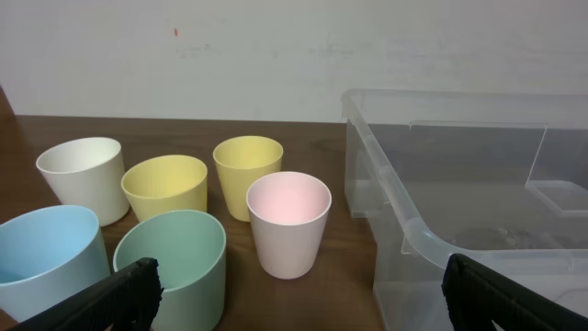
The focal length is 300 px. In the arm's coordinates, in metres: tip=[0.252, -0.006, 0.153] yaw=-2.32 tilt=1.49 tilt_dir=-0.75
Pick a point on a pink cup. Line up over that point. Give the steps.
Pink cup: at (288, 196)
Where the gripper would land: below the image
Gap right in the image ≈ -0.002 m
Gap up in the image ≈ 0.181 m
Image right, in the arm's axes = (cos(yaw), sin(yaw)) = (cos(-2.32), sin(-2.32)) = (-0.681, -0.732)
Image up, in the arm's axes = (-sin(yaw), cos(yaw)) = (0.732, -0.681)
Move = gap right × image right + gap up × image up = -0.002 × (-0.681, -0.732) + 0.181 × (0.732, -0.681) = (0.134, -0.122) m
Goal = tip + move = (0.252, -0.006) + (0.134, -0.122) = (0.386, -0.128) m
Length of the move = √(0.134² + (-0.122)²) = 0.181 m
Lined up already (within 0.02 m)? 0.181 ≥ 0.02, so no
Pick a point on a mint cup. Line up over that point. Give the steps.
Mint cup: at (180, 238)
Where the gripper would land: below the image
Gap right in the image ≈ -0.092 m
Gap up in the image ≈ 0.121 m
Image right, in the arm's axes = (cos(yaw), sin(yaw)) = (cos(-2.32), sin(-2.32)) = (-0.681, -0.732)
Image up, in the arm's axes = (-sin(yaw), cos(yaw)) = (0.732, -0.681)
Move = gap right × image right + gap up × image up = -0.092 × (-0.681, -0.732) + 0.121 × (0.732, -0.681) = (0.151, -0.015) m
Goal = tip + move = (0.252, -0.006) + (0.151, -0.015) = (0.403, -0.021) m
Length of the move = √(0.151² + (-0.015)²) = 0.152 m
Lined up already (within 0.02 m)? 0.152 ≥ 0.02, so no
